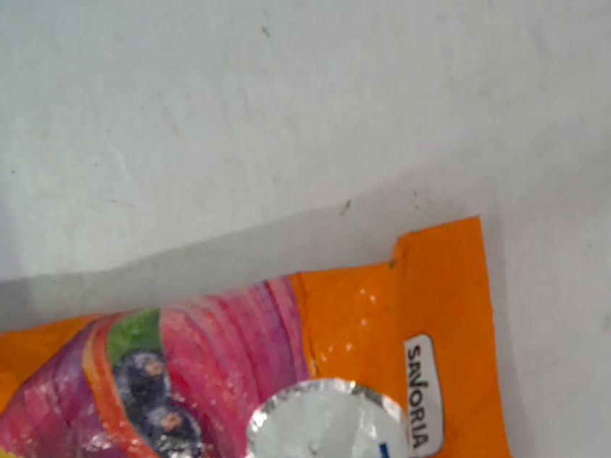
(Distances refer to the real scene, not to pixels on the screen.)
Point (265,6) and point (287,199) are 1.3 in apart.
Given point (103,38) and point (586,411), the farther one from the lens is point (103,38).
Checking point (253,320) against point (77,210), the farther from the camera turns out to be point (77,210).
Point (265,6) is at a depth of 4.1 in.
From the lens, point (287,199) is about 4.1 in away.
